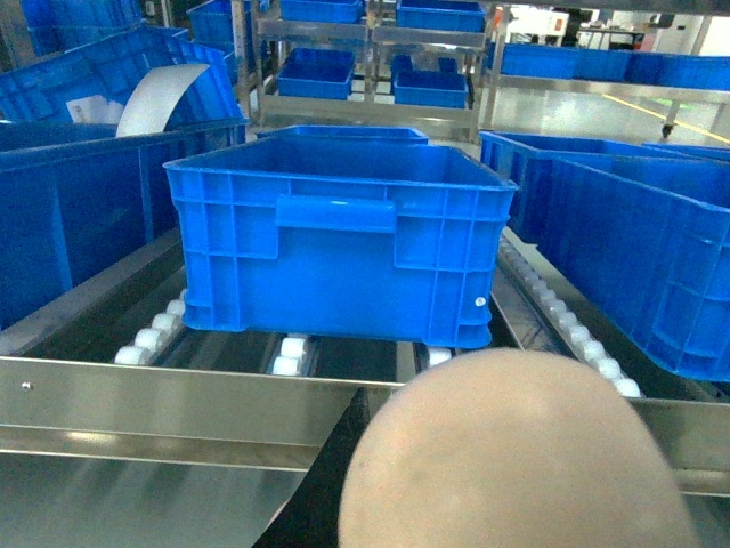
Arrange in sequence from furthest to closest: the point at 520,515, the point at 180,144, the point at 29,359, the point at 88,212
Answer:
the point at 180,144 → the point at 88,212 → the point at 29,359 → the point at 520,515

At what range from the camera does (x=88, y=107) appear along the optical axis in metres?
0.810

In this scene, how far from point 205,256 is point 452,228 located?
0.229m

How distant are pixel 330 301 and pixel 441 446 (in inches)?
14.94

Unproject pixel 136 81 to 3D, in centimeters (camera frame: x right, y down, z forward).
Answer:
(-43.8, -37.0, 83.3)

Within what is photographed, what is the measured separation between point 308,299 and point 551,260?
0.488 meters

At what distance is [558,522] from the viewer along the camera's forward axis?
62 mm

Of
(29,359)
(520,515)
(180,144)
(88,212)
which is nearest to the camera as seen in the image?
(520,515)

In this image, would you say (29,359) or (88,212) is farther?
(88,212)

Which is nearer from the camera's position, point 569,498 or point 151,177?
point 569,498

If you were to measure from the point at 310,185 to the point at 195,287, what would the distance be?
154 millimetres

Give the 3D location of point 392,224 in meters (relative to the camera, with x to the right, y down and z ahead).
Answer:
(0.014, -0.051, 0.392)

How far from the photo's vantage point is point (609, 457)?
71 millimetres

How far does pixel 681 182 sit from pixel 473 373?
908mm

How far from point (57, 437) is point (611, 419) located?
47.0 centimetres

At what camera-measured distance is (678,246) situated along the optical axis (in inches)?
17.64

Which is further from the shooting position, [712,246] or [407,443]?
[712,246]

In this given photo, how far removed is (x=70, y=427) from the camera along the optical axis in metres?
0.391

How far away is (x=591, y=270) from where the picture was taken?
0.638 meters

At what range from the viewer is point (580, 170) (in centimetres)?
67.6

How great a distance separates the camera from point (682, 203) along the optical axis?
1.440 ft

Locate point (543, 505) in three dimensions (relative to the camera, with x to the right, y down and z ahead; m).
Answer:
(0.023, 0.031, 0.064)

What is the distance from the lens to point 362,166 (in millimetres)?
815
